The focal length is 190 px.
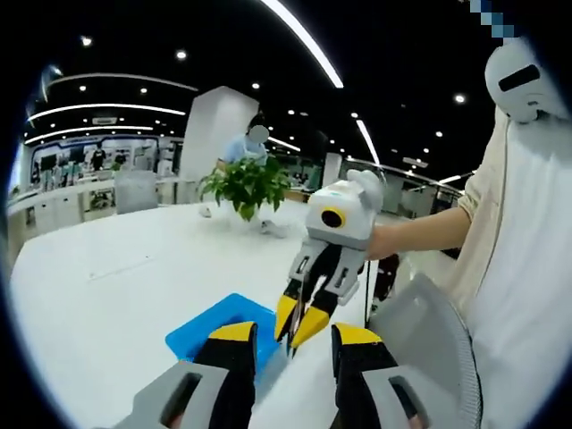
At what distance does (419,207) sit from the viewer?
454.7cm

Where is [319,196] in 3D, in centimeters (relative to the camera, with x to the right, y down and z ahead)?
(2.3, -3.7, 18.9)

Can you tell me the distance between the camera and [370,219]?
197mm

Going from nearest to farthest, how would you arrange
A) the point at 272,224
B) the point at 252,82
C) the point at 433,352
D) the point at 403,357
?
the point at 433,352 < the point at 403,357 < the point at 272,224 < the point at 252,82

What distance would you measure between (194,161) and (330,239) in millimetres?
3623

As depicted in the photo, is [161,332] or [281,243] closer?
[161,332]

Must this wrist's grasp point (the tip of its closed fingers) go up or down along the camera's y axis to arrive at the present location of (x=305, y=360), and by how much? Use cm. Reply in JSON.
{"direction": "down", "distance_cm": 15.4}

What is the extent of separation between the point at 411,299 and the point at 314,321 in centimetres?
26.5

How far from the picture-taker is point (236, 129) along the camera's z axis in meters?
3.08

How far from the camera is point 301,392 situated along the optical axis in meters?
0.20

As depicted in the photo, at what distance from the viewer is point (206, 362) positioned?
62 millimetres

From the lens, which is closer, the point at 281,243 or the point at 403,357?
the point at 403,357

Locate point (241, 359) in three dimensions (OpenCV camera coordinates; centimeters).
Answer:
(-2.5, 5.7, 6.8)

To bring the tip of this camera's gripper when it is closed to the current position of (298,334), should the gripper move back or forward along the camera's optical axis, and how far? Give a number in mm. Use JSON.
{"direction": "forward", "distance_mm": 48}

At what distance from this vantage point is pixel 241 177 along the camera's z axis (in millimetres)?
697

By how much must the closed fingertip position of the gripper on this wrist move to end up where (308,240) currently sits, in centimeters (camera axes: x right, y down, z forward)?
(1.1, -4.9, 11.8)

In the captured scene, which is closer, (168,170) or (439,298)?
(439,298)

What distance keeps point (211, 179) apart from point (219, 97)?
9.870ft

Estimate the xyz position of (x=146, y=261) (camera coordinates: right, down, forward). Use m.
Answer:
(-0.434, 0.082, 0.413)

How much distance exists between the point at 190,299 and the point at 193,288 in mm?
43

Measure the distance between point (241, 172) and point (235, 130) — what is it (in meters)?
3.07

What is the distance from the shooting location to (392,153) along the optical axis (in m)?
5.12

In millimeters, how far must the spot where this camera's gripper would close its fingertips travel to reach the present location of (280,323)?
71

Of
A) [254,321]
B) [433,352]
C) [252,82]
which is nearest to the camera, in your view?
[433,352]

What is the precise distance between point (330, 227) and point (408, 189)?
18.279 ft

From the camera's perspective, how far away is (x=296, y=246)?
2.469 ft

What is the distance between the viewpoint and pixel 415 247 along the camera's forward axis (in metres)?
0.26
